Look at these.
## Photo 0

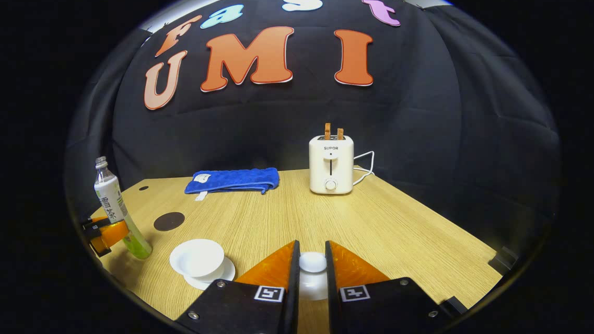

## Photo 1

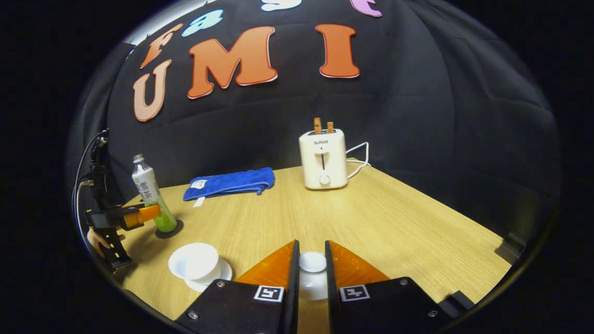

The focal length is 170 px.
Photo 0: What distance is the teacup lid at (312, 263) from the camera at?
4.3 inches
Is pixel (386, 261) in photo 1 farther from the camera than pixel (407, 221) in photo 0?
No
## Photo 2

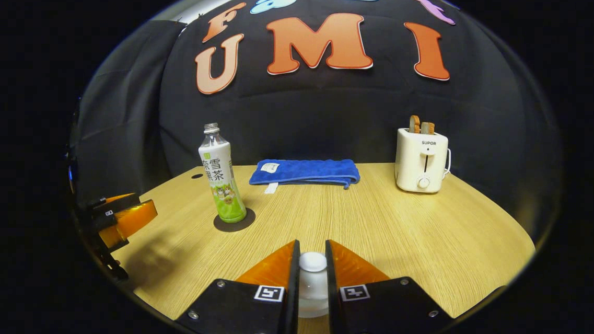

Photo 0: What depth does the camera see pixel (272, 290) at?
2.5 inches
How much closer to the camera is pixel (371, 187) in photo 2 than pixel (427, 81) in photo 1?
2.6 inches
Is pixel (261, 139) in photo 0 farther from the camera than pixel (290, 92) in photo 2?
Yes
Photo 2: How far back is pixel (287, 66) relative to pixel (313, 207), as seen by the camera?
5.7 inches
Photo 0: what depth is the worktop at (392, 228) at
10.7 inches
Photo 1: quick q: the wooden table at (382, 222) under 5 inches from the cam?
No
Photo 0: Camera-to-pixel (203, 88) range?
20.9 inches
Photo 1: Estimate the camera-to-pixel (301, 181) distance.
22.0 inches
